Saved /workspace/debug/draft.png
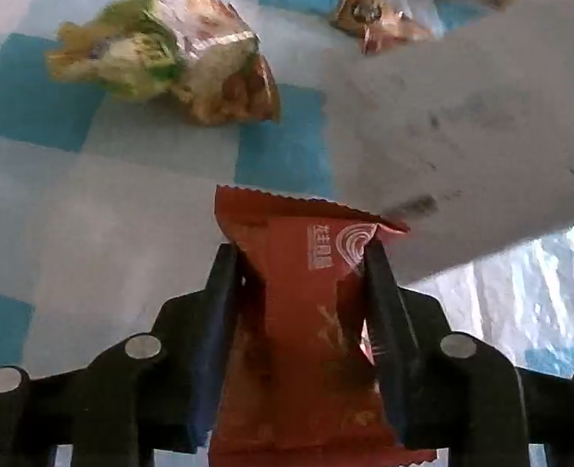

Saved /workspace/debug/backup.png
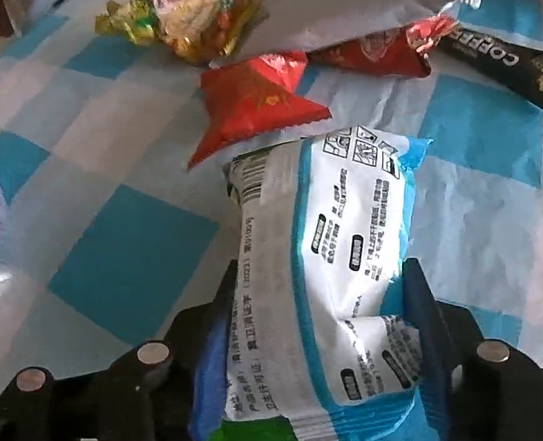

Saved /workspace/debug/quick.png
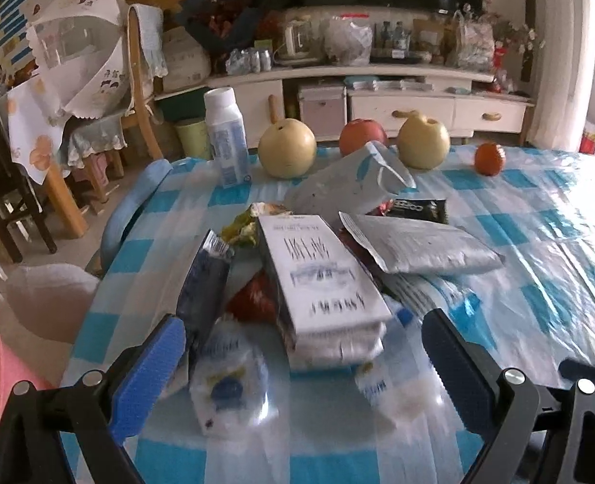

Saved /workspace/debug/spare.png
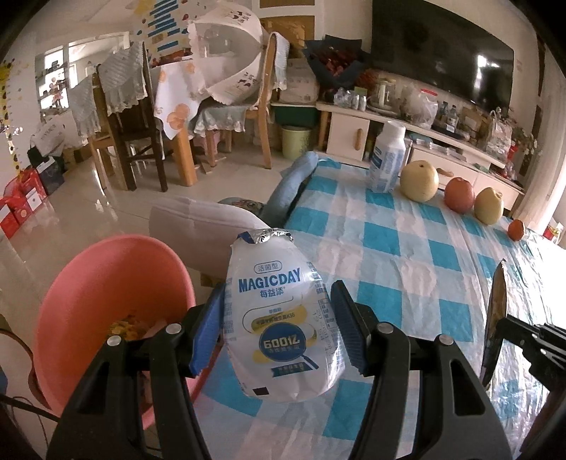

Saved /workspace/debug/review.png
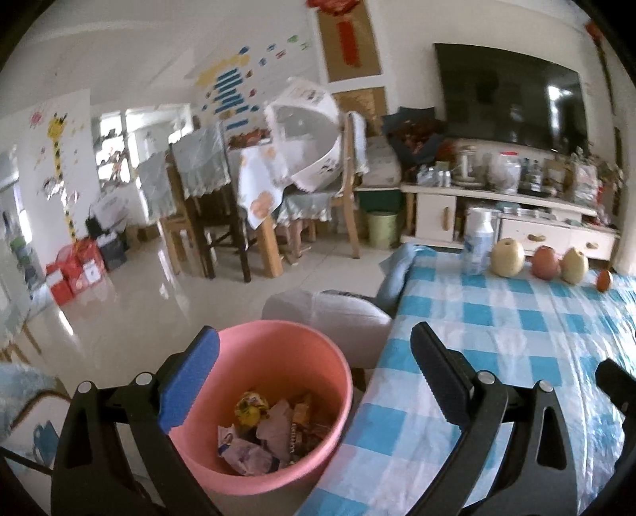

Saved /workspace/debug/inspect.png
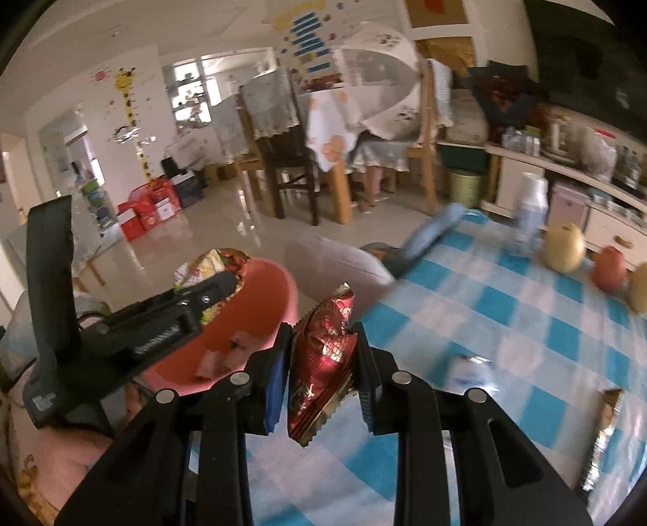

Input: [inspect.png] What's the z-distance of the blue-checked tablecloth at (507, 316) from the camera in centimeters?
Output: 24.6cm
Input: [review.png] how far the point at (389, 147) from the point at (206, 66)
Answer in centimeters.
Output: 217.3cm
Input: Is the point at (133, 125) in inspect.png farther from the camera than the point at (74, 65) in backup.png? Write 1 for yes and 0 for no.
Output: 1
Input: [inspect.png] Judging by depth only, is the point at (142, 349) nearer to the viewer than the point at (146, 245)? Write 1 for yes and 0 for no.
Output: 1
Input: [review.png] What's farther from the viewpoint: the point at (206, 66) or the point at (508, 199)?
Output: The point at (206, 66)
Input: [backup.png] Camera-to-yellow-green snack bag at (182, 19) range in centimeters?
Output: 19.6cm
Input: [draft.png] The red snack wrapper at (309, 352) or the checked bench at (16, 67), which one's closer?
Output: The red snack wrapper
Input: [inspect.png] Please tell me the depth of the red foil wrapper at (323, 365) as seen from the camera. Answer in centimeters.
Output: 9.2cm
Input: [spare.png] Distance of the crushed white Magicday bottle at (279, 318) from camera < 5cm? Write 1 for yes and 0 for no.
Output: 0
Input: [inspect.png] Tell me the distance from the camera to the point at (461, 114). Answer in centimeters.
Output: 112.2cm
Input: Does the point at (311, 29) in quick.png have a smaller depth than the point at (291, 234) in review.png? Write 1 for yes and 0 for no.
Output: 1
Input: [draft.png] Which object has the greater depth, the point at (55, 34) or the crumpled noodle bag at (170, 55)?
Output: The point at (55, 34)
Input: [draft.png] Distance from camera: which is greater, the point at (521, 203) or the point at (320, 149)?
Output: The point at (320, 149)
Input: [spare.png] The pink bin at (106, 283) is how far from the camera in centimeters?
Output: 20.7cm
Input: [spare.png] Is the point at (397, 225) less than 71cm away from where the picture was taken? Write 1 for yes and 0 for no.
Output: 1
